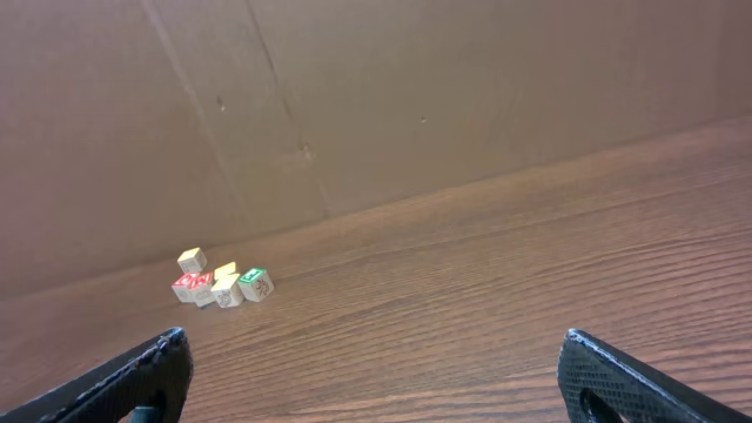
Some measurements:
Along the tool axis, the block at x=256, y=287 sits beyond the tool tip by 12.8 in.
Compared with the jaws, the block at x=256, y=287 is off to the left.
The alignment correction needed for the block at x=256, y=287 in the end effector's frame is 5.9 in left and 8.6 in down.
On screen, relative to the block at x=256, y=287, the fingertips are lower.
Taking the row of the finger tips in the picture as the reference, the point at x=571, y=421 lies below it.
